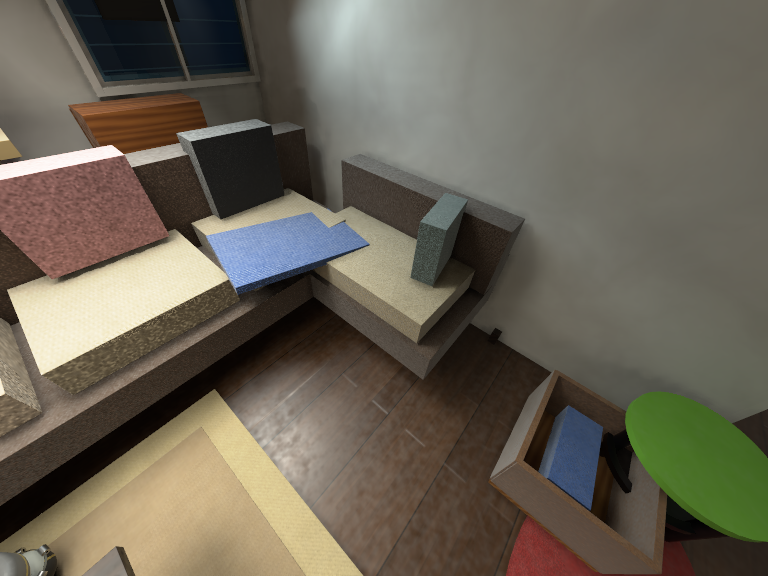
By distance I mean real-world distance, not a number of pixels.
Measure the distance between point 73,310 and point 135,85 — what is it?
1.646 m

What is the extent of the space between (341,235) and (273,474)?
57.08 inches

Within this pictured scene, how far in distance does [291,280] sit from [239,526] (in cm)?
129.5

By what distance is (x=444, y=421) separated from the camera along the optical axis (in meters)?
1.794

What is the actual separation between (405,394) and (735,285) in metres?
1.703

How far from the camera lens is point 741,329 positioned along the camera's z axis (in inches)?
50.50

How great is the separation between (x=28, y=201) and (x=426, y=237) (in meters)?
1.791

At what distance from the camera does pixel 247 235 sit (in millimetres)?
1783

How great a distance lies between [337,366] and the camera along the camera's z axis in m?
2.018

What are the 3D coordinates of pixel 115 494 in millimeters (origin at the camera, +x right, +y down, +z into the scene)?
(-1345, 1034, 1412)

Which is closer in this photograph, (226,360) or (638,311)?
(638,311)

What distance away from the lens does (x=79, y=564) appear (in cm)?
123.4

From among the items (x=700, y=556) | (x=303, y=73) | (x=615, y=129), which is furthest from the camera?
(x=303, y=73)

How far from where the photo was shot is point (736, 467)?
1266mm

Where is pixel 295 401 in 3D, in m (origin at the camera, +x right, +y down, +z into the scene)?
(-0.572, 0.734, 1.822)

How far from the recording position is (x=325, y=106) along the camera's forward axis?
2.197m

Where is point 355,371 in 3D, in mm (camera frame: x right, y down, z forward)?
(-202, 592, 2000)

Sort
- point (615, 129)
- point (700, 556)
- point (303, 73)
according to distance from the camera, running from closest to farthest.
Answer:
point (615, 129) < point (700, 556) < point (303, 73)

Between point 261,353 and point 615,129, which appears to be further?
point 261,353

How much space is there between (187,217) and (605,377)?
293.7cm

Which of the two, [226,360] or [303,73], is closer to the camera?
[226,360]

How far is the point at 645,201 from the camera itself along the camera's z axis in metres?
1.271

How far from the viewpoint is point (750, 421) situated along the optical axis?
192.9 cm
